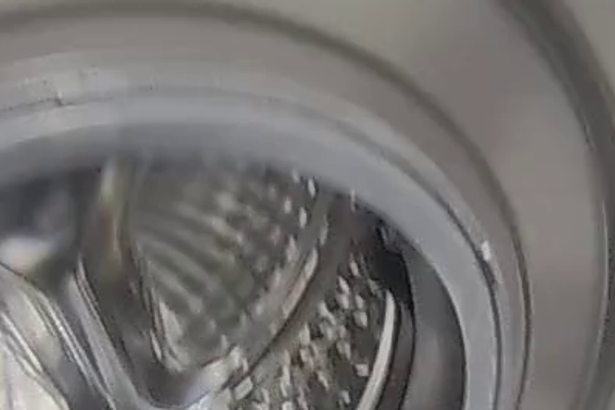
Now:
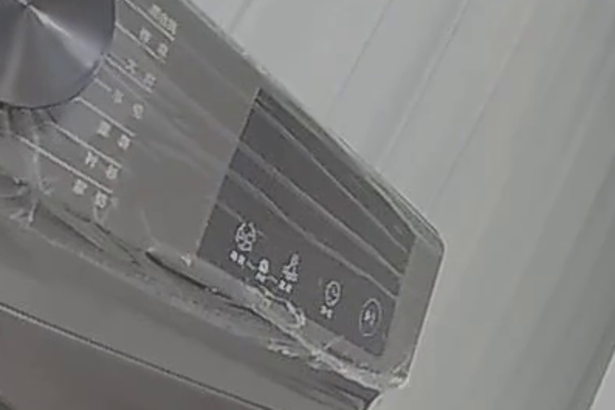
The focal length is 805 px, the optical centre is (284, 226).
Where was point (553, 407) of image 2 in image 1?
out of view
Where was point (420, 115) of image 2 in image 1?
out of view
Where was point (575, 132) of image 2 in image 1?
out of view
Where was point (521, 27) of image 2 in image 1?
out of view
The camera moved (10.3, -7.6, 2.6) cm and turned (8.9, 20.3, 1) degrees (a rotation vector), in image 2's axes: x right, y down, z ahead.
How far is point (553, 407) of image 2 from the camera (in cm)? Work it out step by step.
In image 1: out of view, so can't triangulate
Depth by eye ≈ 215.9 cm
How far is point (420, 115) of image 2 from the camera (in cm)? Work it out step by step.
In image 1: out of view, so can't triangulate
Depth by eye ≈ 130.7 cm
